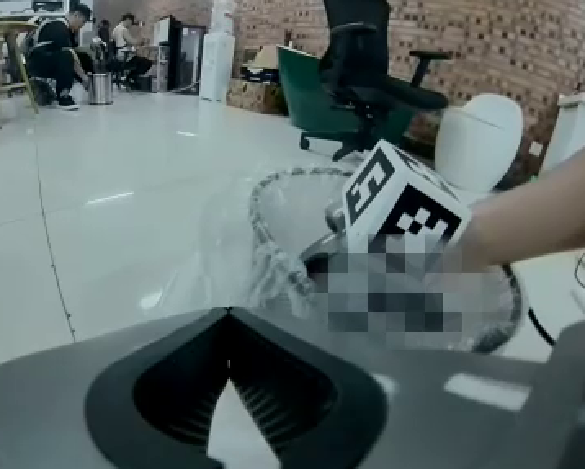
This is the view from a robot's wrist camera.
### Guess how far the spot at <339, 40> is from the lens. [centimetres] Number only.
87.3

### From where the camera stands, is the spot at <347, 93> or the spot at <125, 170> closer?
spot at <125, 170>

### I'm checking: the spot at <241, 126> further than 300 centimetres from the camera? (Y/N)
N

### What's the as-the-crow-flies distance from the spot at <353, 157> to the spot at <347, 93>? [centimetres] Number only.
43.2

### Which is nearer to the camera, would you say: the spot at <263, 20> or the spot at <20, 231>?
spot at <20, 231>

